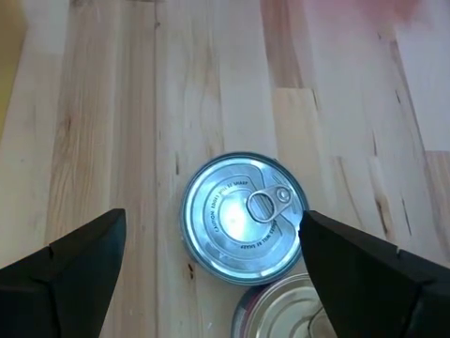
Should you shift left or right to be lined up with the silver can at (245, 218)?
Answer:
Right.
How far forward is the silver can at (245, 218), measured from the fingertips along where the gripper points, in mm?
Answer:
77 mm.
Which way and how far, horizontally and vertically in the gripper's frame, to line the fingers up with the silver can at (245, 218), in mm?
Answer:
Right 29 mm and down 42 mm.
